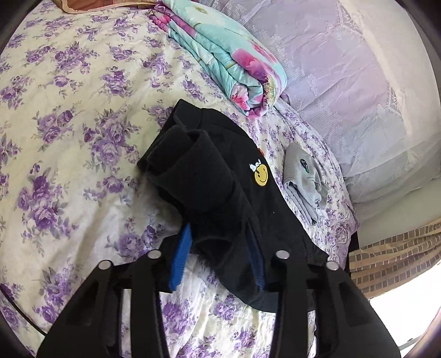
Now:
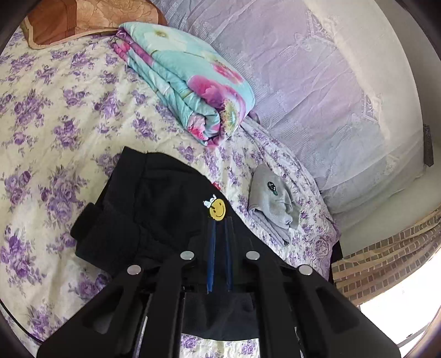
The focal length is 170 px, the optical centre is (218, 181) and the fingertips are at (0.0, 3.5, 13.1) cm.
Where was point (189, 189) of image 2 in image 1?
[237, 151]
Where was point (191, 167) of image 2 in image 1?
[241, 129]
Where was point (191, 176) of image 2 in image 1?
[240, 137]
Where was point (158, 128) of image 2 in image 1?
[205, 92]
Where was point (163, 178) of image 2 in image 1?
[218, 133]
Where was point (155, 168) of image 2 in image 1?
[211, 123]
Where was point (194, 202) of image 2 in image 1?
[242, 163]
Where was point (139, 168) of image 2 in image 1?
[196, 120]
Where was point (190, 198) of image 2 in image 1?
[238, 159]
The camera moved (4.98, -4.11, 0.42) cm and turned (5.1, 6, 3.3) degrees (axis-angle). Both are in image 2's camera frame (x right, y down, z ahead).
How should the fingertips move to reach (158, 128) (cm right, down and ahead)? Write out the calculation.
Same point in image 1: (205, 92)
Lens distortion: too large to triangulate
Estimated depth ≈ 30.1 cm
Right of the camera ≈ -11.6 cm
Down from the camera ≈ -10.2 cm
From the fingertips = (right, down, depth) - fingertips = (-11.6, -10.2, 30.1) - (0.0, 3.5, 13.1) = (-11.6, -13.7, 17.0) cm
Between the fingers? no
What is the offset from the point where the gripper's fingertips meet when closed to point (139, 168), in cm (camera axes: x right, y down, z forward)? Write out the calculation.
Same point in image 1: (196, 120)
Lens distortion: too large to triangulate
Estimated depth ≈ 20.6 cm
Right of the camera ≈ -10.4 cm
Down from the camera ≈ -1.7 cm
From the fingertips = (right, down, depth) - fingertips = (-10.4, -1.7, 20.6) - (0.0, 3.5, 13.1) = (-10.4, -5.2, 7.5) cm
Between the fingers? no
